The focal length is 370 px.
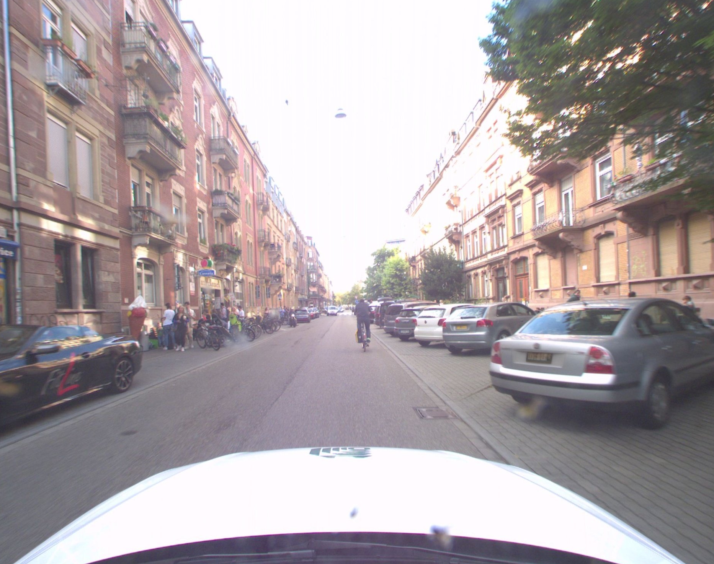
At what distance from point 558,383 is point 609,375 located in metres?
0.49

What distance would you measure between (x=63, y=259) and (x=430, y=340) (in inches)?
471

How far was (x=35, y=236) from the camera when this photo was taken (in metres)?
9.29

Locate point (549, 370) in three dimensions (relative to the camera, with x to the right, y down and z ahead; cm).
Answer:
(223, 104, 443)

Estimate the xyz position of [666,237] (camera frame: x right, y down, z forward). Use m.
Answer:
(11.31, -1.56, 14.51)

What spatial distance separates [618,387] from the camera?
397 cm

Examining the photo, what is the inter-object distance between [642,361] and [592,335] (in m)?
0.53

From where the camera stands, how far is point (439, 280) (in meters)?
35.3

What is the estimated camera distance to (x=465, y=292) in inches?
1458

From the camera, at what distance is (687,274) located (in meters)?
13.3

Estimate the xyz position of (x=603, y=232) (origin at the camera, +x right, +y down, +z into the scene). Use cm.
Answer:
(1109, -215, 1771)

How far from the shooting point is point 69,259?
40.9ft

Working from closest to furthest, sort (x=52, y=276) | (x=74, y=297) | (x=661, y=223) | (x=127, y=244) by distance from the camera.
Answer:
(x=52, y=276), (x=74, y=297), (x=127, y=244), (x=661, y=223)

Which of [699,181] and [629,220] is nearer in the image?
[699,181]

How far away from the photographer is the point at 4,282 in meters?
8.58

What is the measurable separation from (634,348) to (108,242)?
46.9 ft

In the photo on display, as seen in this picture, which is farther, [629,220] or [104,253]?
[629,220]

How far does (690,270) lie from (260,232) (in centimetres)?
3166

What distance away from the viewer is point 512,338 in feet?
16.1

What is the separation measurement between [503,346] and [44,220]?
1168cm

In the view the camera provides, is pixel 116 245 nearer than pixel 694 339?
No

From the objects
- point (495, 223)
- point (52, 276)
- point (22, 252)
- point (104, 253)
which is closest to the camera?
point (22, 252)

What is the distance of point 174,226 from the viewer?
58.1ft
